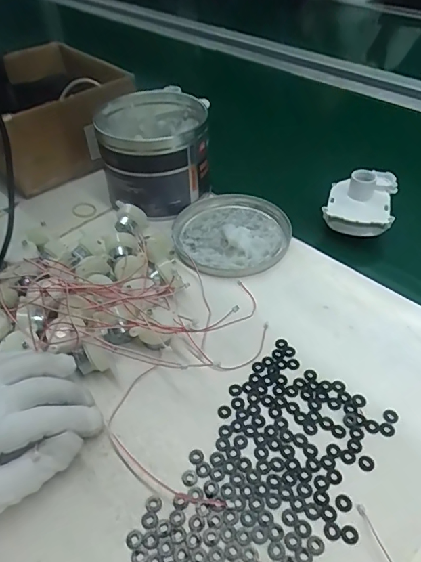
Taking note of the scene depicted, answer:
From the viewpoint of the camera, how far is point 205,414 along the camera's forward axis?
338 millimetres

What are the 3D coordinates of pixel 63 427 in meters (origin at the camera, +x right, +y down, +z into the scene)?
(-0.103, 0.102, 0.305)

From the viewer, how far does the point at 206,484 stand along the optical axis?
0.990ft

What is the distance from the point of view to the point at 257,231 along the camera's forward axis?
1.622ft

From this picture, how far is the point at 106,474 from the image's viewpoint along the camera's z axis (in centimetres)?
30.8

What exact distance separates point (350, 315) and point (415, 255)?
56.8 cm

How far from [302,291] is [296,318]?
0.035 meters

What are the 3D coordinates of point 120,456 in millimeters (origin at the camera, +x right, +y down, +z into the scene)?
(-65, 128, 318)

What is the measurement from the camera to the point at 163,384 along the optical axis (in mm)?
361

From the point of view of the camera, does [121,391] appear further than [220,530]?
Yes

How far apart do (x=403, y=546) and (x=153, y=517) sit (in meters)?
0.159

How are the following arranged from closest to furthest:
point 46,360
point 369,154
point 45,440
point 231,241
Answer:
point 45,440 < point 46,360 < point 231,241 < point 369,154

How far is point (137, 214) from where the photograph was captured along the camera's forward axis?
0.483 m

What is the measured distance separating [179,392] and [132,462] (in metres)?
0.066

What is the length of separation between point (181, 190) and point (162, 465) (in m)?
0.300

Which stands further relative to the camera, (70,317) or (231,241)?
(231,241)

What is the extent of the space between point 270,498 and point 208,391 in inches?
3.65

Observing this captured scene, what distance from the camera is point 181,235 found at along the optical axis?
0.489 metres

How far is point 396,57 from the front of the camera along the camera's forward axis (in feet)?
4.986

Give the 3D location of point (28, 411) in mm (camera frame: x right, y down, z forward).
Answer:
(-125, 90, 301)

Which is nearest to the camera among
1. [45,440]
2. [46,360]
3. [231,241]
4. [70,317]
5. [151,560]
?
[151,560]

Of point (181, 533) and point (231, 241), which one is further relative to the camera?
point (231, 241)

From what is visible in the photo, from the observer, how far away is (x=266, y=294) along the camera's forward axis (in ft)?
1.397
